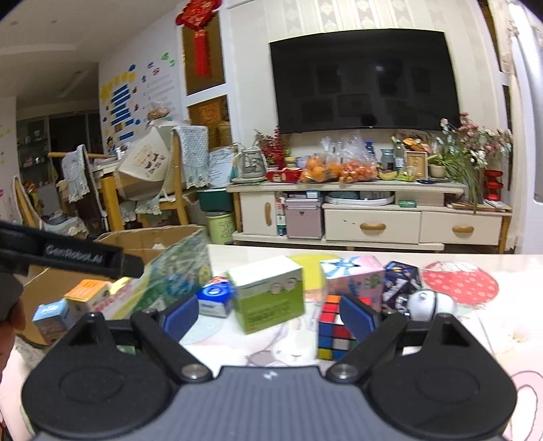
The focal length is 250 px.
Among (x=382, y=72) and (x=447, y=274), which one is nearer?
(x=447, y=274)

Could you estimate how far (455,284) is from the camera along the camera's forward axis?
0.312 meters

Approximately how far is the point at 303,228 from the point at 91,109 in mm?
4583

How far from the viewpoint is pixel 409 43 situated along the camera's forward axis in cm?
102.9

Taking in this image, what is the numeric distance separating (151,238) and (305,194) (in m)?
1.098

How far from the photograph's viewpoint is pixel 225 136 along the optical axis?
178.7cm

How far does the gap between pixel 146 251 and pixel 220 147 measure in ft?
5.190

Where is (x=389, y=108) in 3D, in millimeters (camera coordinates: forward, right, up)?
(1257, 712, 784)

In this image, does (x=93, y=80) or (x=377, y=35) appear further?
(x=93, y=80)

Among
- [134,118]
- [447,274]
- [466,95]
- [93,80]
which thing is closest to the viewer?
[447,274]

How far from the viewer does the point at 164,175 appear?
152.1cm

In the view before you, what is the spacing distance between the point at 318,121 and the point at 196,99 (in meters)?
1.014

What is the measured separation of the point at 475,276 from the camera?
31.2cm

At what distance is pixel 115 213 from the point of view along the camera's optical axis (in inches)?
58.26

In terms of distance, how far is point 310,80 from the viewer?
4.496 feet

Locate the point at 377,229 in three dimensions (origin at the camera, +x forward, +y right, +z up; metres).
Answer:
(1.269, 0.570, 0.044)

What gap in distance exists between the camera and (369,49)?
45.25 inches

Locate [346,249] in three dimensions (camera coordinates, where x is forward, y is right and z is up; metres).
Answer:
(1.413, 0.434, -0.064)

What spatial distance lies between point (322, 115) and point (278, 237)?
824 millimetres

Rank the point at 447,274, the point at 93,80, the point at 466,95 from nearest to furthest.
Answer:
the point at 447,274 < the point at 466,95 < the point at 93,80

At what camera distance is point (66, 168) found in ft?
4.298

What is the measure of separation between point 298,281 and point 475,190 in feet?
4.478

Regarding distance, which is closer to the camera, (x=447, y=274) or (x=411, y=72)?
(x=447, y=274)
